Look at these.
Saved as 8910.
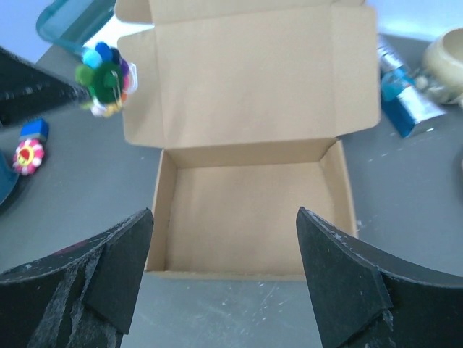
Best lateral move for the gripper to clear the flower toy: right.
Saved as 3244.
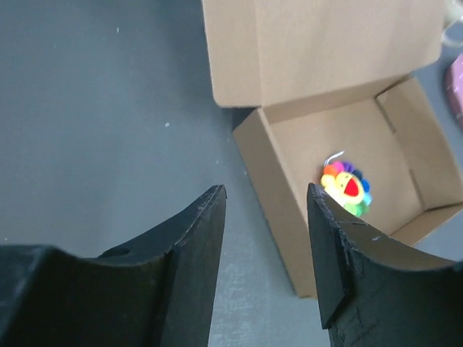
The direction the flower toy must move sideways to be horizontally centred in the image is left.
